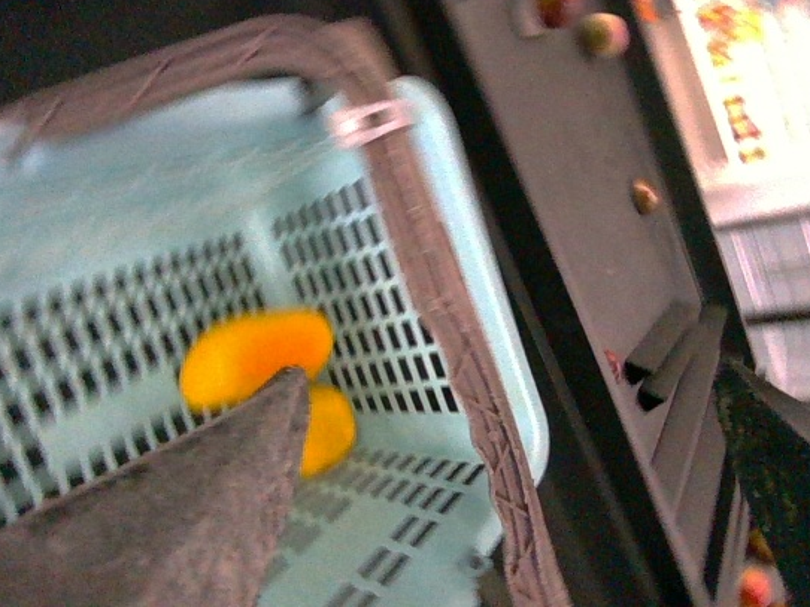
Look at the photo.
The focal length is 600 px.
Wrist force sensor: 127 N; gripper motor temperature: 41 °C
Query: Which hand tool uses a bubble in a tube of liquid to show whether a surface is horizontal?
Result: A spirit level
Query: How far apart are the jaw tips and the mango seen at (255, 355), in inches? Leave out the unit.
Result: 13.6
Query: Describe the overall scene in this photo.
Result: A tilted, blurry view looks down into a pale blue-green plastic basket with slotted sides, holding two yellow-orange items. A brownish ribbed strip crosses the basket, and dark gripper parts show at the edges. To the right is a grey surface with a few small roundish objects on it, next to a bright area in the top corner.
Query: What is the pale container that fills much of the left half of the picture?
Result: A slotted plastic basket
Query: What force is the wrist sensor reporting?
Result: The wrist sensor is reporting 127 N.
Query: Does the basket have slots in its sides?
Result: Yes, its sides are covered with rows of slots.
